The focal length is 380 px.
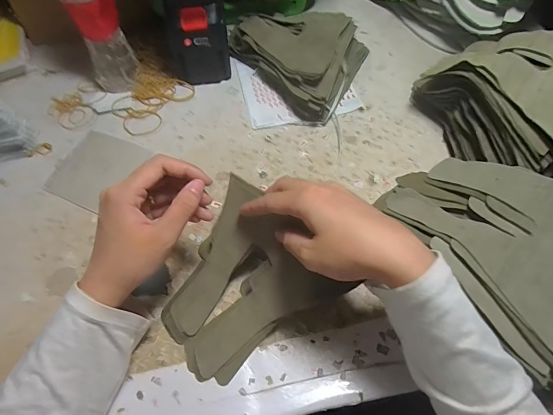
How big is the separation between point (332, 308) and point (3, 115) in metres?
0.399

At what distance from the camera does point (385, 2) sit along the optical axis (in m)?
0.587

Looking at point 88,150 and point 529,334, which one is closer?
point 529,334

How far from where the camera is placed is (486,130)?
36.4cm

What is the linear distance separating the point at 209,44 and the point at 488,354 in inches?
16.96

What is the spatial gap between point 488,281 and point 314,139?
0.252 meters

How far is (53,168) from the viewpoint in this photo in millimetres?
453

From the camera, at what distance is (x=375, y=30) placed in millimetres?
564

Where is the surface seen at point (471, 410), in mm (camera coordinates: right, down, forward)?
(122, 127, 236)

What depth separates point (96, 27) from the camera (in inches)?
17.41

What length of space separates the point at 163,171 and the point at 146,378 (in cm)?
18.2

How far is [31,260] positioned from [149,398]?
0.192 metres

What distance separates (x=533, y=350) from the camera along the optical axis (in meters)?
0.278

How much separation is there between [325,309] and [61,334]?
0.716 ft

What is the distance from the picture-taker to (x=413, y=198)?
0.374 metres

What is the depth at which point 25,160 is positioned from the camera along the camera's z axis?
454 millimetres

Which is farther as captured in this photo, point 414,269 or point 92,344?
point 92,344

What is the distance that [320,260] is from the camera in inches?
10.00

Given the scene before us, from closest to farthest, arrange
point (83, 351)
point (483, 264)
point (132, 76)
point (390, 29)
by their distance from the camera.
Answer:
1. point (83, 351)
2. point (483, 264)
3. point (132, 76)
4. point (390, 29)

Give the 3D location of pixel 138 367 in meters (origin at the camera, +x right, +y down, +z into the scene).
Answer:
(-0.122, 0.141, 0.332)

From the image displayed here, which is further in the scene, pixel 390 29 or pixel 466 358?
pixel 390 29

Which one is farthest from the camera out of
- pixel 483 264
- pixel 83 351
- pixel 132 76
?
pixel 132 76

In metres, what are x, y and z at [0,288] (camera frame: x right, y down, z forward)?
(-0.276, 0.080, 0.376)
